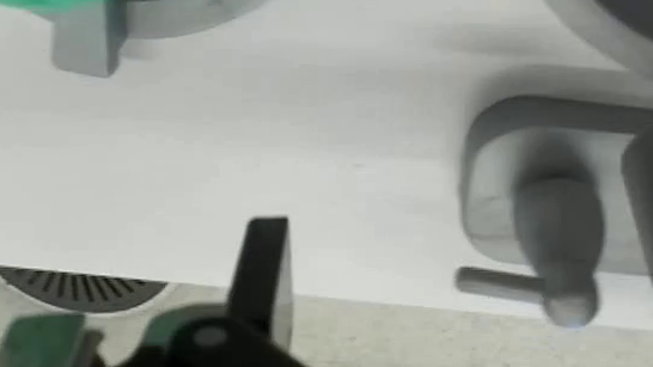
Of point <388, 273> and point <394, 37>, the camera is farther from point <388, 273>.
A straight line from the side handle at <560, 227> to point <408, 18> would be 75 millimetres long.
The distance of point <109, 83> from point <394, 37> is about 93 millimetres.
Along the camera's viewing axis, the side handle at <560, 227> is 245 millimetres out.
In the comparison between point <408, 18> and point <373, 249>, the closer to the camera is point <408, 18>.
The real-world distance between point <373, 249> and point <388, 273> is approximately 12 millimetres.
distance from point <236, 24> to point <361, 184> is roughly 68 millimetres
